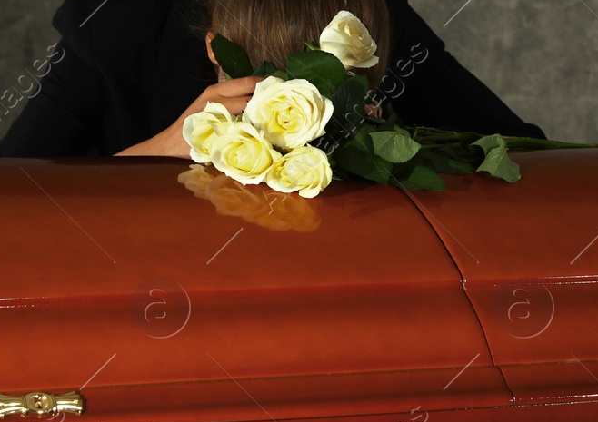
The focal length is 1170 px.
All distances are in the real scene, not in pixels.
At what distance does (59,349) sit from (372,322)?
23 cm

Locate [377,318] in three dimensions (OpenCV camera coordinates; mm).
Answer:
(59, 80, 889)

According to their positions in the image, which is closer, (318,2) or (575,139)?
(318,2)

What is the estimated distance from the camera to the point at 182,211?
37.5 inches

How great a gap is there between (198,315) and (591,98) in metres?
2.68

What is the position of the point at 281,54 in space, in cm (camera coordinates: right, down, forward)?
(-2, -19, 139)

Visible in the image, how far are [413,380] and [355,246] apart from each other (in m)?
0.12

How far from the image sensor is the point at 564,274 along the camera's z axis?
935 mm

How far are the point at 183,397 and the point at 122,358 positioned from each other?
0.05 meters

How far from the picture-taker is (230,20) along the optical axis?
144 centimetres

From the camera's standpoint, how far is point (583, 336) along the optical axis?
915 mm

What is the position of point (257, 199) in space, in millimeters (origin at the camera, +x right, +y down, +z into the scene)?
(-35, -10, 998)

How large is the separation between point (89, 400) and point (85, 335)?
5cm

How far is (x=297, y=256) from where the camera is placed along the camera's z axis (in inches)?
35.9

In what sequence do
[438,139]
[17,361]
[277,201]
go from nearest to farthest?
[17,361] → [277,201] → [438,139]

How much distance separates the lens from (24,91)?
3.27 meters

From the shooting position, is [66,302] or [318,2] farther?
[318,2]

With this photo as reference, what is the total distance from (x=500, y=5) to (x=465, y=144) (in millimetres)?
2211

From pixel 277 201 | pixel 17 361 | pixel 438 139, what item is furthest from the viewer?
pixel 438 139

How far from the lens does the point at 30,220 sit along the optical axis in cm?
92

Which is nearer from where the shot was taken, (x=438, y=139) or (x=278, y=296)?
(x=278, y=296)

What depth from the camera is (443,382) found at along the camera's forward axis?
88 cm

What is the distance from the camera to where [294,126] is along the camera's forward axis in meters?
1.02
